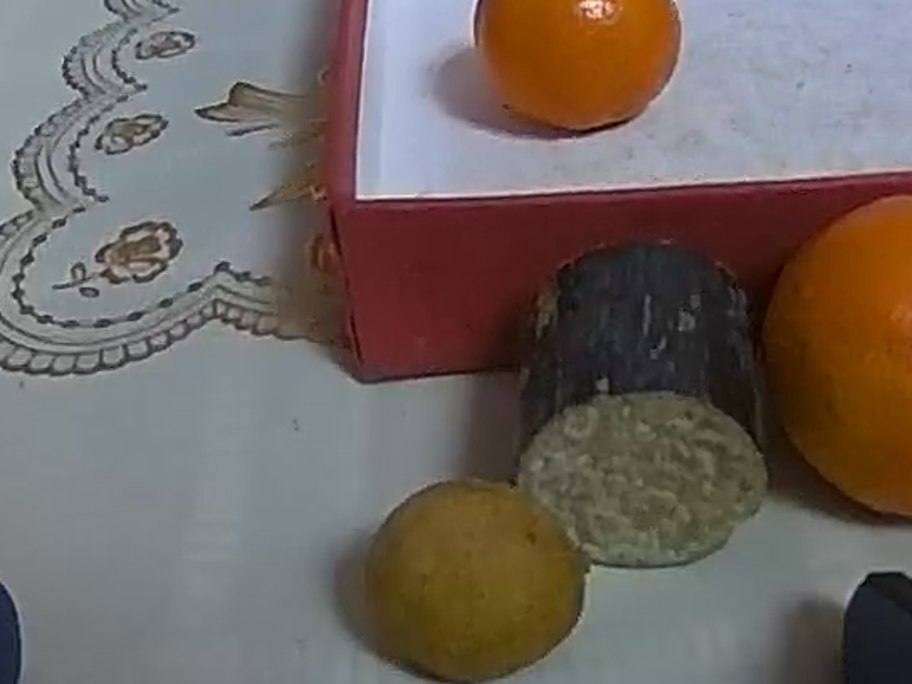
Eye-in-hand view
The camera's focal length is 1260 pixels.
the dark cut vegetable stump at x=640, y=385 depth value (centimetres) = 15.4
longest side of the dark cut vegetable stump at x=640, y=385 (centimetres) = 4.5
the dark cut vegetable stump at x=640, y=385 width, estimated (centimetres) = 3.2
